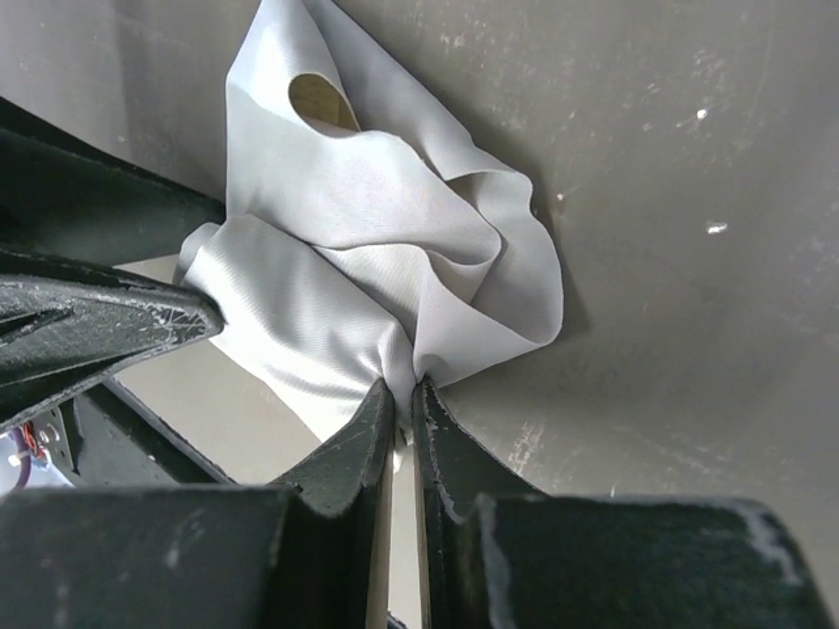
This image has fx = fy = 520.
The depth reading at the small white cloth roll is 5 inches.
